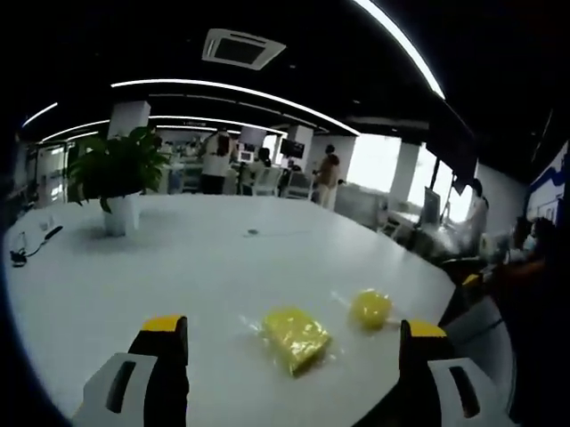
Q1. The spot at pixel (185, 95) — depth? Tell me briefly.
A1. Approximately 3.58 metres.

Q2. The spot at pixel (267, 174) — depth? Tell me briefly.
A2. Approximately 2.69 metres.

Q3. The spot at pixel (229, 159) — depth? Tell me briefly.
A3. Approximately 2.53 metres.

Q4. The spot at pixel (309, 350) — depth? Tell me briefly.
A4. Approximately 0.22 metres.

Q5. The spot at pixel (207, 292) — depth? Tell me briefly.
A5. Approximately 0.32 metres.

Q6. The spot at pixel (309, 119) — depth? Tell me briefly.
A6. Approximately 5.21 metres.

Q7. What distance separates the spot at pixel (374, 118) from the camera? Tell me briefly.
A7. Looks like 3.66 metres.

